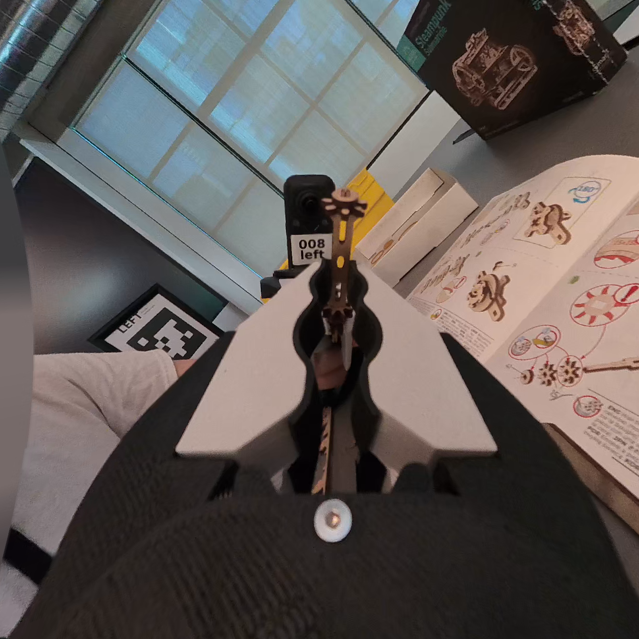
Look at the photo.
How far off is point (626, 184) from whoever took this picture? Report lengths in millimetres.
152 mm.
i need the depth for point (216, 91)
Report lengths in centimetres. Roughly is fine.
263 cm.
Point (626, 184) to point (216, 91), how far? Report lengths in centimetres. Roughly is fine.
326 cm.
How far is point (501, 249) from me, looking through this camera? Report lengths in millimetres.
190 mm.
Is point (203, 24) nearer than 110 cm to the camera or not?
Nope.
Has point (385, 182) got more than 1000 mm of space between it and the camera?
Yep.
